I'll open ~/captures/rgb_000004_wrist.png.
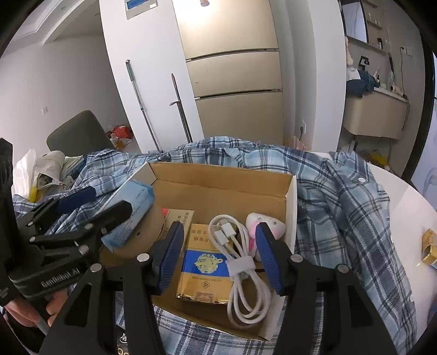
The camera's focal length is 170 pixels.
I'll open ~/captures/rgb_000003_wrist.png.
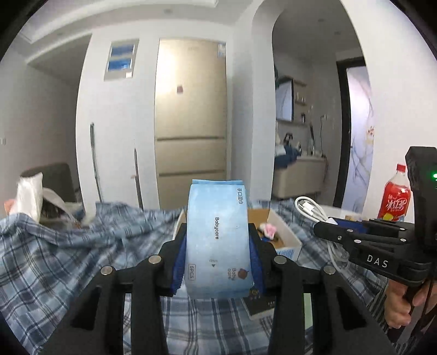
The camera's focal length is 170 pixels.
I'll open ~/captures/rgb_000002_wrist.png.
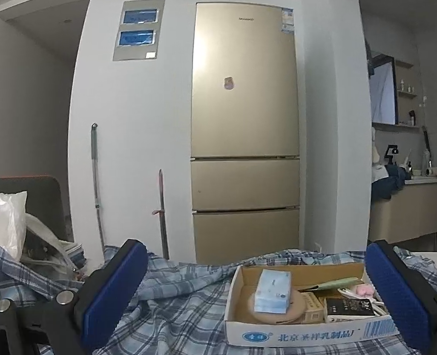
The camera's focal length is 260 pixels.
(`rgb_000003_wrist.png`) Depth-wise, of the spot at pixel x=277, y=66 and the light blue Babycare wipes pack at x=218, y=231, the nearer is the light blue Babycare wipes pack at x=218, y=231.
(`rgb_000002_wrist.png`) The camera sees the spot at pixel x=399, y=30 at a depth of 67 in.
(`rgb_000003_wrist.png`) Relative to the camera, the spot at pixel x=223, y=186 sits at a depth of 5 in.
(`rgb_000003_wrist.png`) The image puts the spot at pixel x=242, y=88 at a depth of 55 in.
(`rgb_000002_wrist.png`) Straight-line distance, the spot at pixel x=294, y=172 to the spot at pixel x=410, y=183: 33 in.
